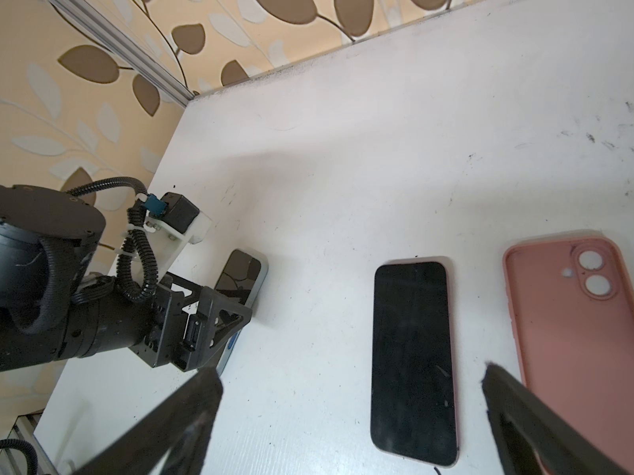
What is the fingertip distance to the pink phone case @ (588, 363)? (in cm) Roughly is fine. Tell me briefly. About 19 cm straight-line.
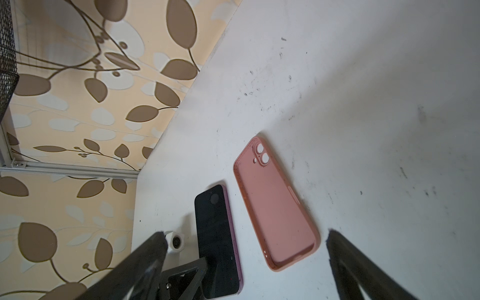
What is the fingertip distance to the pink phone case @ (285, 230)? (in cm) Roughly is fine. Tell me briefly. About 12 cm straight-line.
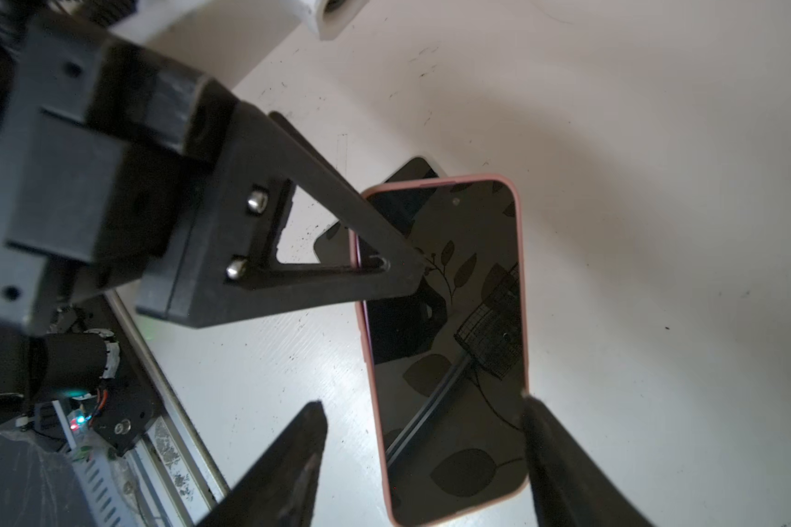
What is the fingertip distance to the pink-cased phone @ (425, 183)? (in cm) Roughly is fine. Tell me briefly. About 9 cm straight-line.
